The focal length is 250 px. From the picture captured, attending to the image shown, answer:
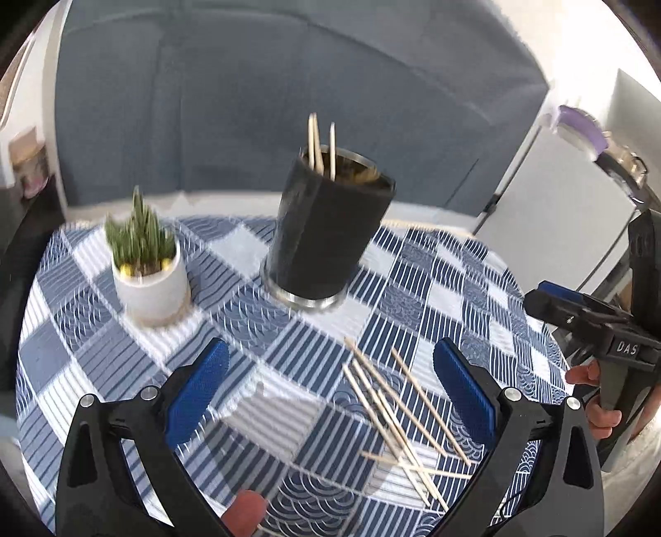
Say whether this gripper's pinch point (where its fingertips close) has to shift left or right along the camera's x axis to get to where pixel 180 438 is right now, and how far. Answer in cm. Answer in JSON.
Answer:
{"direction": "left", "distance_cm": 4.6}

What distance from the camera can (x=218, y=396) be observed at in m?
0.193

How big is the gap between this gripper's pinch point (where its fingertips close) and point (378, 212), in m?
0.141

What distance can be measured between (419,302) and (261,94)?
39.8 cm

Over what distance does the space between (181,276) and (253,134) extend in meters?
0.255

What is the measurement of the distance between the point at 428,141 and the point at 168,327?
0.579m

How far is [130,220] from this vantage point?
156 mm

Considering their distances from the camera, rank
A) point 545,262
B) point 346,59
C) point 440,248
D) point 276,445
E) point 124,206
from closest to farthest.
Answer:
point 276,445 → point 346,59 → point 124,206 → point 440,248 → point 545,262

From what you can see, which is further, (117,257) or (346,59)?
(346,59)

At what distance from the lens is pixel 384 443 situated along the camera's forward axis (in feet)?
0.684

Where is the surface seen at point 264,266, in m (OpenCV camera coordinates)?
(-0.084, -0.004, 0.322)

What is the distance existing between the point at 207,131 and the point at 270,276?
23.9 centimetres

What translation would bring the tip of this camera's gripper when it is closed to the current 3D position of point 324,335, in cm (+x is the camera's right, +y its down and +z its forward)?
(-0.5, 4.0, 15.2)

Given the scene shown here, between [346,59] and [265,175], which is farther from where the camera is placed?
[265,175]

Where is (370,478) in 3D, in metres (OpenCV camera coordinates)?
(0.038, 0.196, 0.177)

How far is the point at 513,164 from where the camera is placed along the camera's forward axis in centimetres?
67.9

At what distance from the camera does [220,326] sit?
24.3 centimetres

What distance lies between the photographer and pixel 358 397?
0.239 metres

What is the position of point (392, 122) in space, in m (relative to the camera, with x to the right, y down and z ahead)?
(0.120, -0.279, 0.418)

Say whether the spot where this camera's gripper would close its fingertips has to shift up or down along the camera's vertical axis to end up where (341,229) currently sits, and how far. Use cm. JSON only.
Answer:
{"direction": "up", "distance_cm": 7.1}

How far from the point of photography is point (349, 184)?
20.0 cm

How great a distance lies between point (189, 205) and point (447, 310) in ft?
1.551

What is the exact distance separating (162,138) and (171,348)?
293mm

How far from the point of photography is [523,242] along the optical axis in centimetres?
71.9

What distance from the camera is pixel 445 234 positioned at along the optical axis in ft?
1.900

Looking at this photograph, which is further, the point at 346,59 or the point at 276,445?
the point at 346,59

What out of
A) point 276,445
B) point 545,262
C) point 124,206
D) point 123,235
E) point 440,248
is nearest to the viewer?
point 123,235
